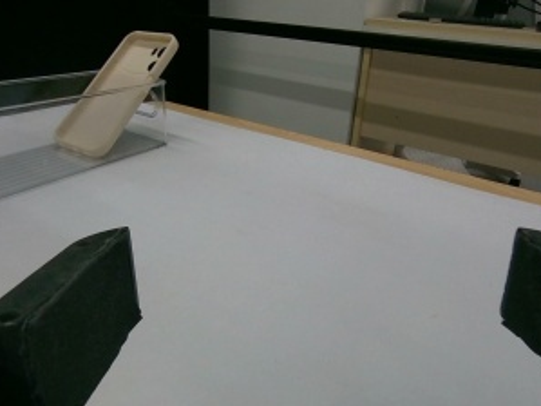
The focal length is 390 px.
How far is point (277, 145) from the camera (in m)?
0.49
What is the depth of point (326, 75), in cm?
150.9
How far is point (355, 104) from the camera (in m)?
1.51
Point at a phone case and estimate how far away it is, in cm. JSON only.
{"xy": [91, 127], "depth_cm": 42.5}
